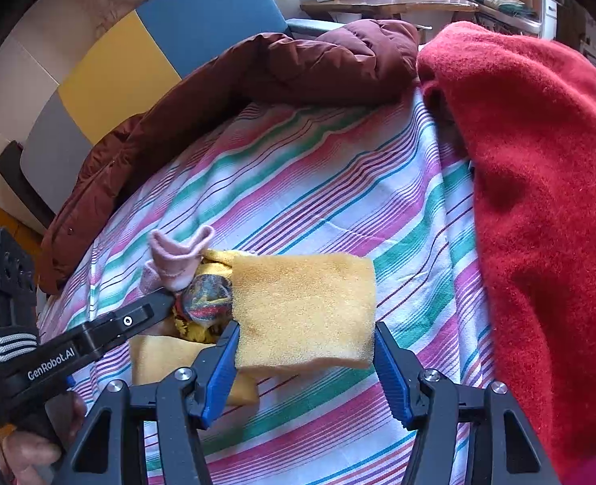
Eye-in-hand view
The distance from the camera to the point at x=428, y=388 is 0.062 meters.
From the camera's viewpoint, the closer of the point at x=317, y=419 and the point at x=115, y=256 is the point at x=317, y=419.
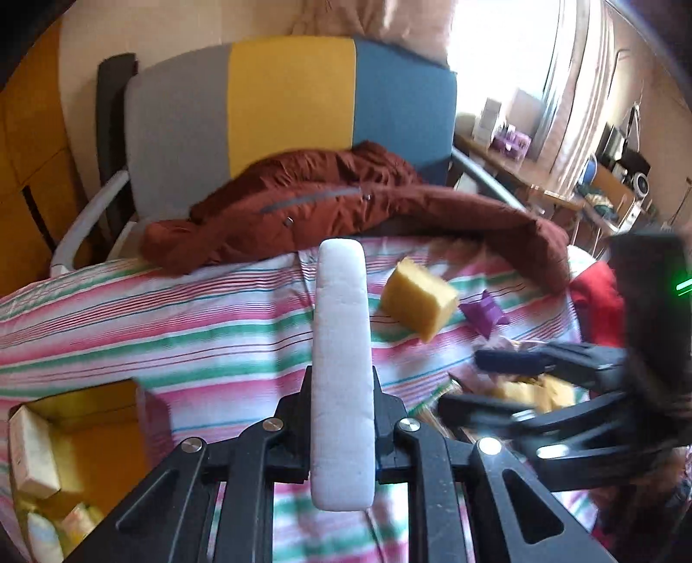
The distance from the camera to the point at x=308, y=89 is 0.581 meters.
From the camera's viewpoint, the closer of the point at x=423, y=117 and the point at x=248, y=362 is the point at x=248, y=362.
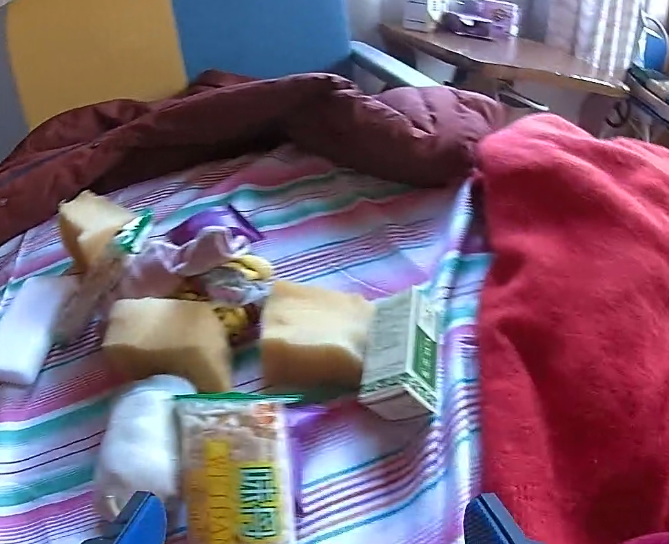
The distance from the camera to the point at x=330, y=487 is 0.196 meters.
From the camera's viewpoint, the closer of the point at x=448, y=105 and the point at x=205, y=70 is the point at x=448, y=105.
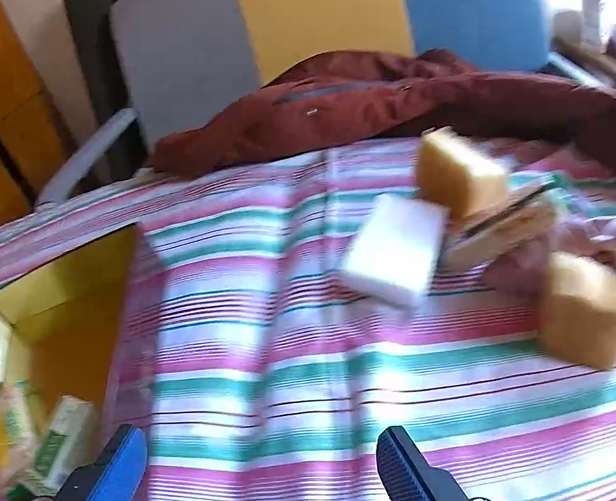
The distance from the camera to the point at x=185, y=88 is 0.912 meters.
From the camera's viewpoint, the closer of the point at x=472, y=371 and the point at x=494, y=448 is the point at x=494, y=448.
